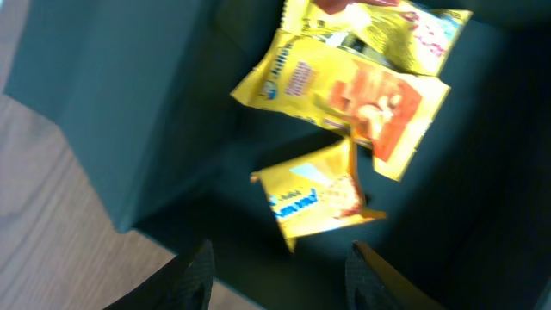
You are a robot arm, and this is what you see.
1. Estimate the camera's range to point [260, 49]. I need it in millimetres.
190
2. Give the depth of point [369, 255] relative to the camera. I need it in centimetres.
8
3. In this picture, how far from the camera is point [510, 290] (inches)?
5
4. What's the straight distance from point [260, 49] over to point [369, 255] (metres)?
0.15
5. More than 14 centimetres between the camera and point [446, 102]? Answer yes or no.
Yes
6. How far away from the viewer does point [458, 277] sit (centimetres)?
16
